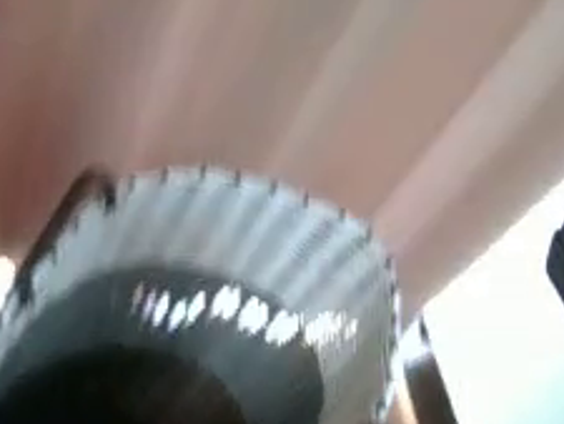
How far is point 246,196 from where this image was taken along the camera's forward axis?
0.847 meters

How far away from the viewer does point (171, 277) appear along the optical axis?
900 millimetres

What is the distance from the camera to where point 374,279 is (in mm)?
860

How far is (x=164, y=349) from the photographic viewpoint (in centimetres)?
93.5

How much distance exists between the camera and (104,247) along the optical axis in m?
0.844

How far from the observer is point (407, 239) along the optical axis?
1.209 m

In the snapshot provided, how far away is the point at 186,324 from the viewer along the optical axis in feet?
3.045

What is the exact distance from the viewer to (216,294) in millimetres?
916

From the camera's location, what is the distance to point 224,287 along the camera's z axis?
91.1cm
